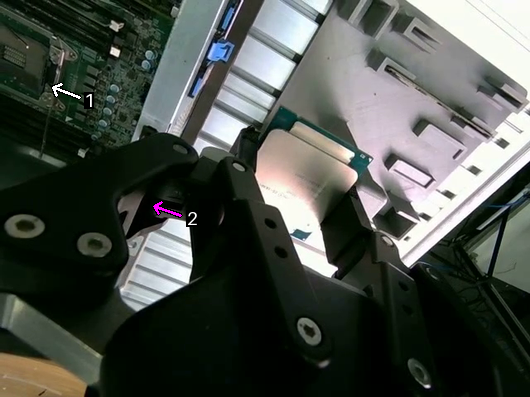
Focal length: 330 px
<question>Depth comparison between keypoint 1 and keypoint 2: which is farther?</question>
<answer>keypoint 1</answer>
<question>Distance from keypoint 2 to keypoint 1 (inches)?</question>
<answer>about 11.1 inches</answer>
